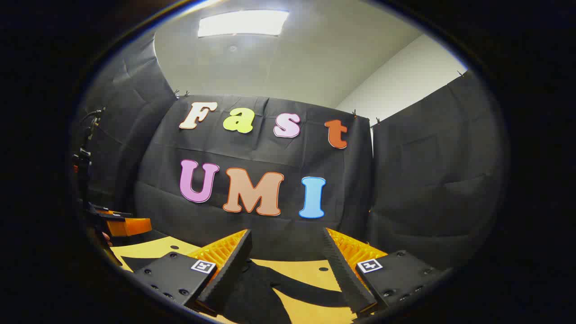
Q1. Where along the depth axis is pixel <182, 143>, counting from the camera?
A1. 83.8 cm, roughly.

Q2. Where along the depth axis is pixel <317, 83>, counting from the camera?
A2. 223.9 cm, roughly.

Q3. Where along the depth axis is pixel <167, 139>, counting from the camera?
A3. 77.5 cm, roughly.

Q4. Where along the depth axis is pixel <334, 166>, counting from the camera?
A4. 99.6 cm, roughly.

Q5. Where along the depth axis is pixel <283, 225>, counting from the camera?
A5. 84.0 cm, roughly.

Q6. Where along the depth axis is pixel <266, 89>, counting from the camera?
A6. 245.6 cm, roughly.

